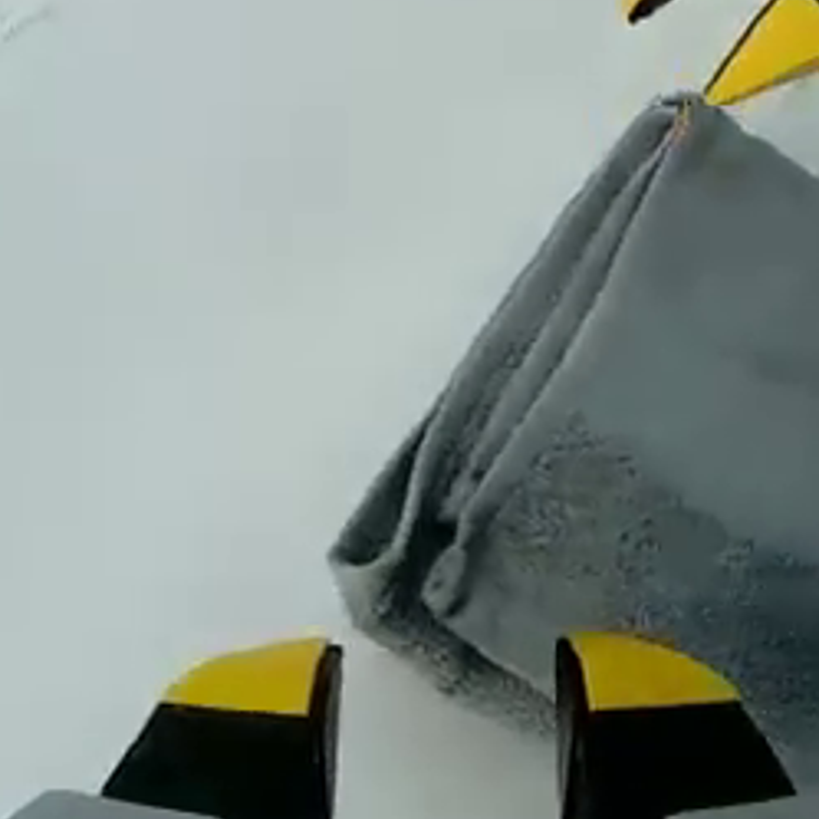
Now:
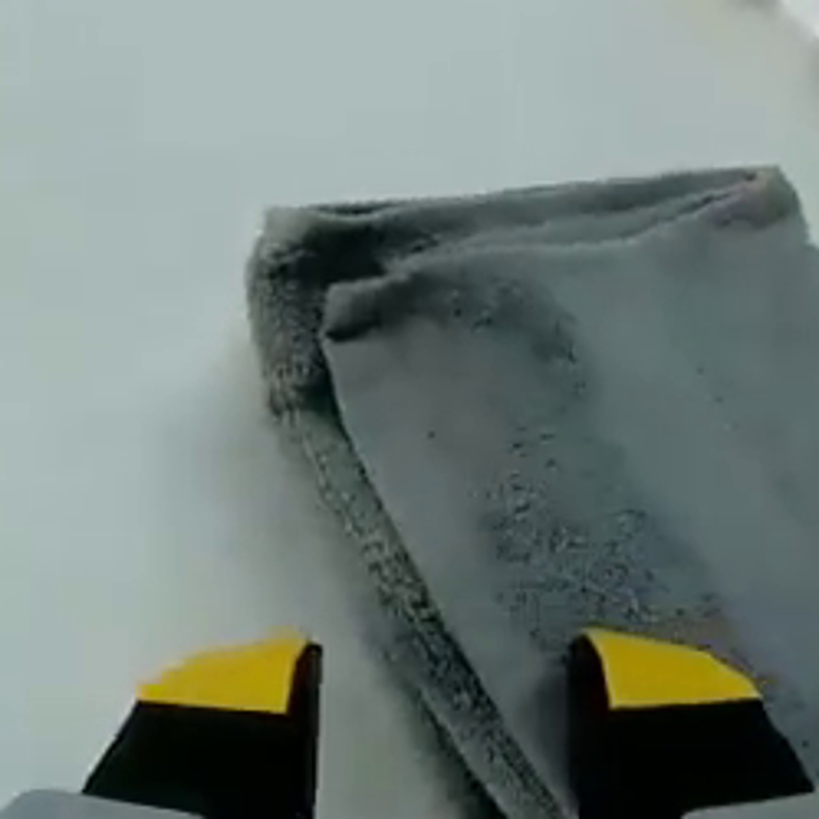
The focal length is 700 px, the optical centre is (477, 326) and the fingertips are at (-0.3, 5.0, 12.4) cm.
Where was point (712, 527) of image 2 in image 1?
[787, 496]
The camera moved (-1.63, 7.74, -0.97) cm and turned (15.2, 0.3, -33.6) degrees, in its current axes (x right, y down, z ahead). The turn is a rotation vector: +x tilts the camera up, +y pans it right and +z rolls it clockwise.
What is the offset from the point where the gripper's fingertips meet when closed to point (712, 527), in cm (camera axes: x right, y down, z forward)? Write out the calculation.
Same point in image 1: (787, 496)
Lens distortion: too large to triangulate
Depth ≈ 14.6 cm
Right of the camera ≈ 5.3 cm
Down from the camera ≈ 4.5 cm
From the fingertips = (right, down, depth) − fingertips = (5.3, 4.5, 14.6) − (-0.3, 5.0, 12.4) = (5.6, -0.5, 2.2) cm
Between the fingers? no
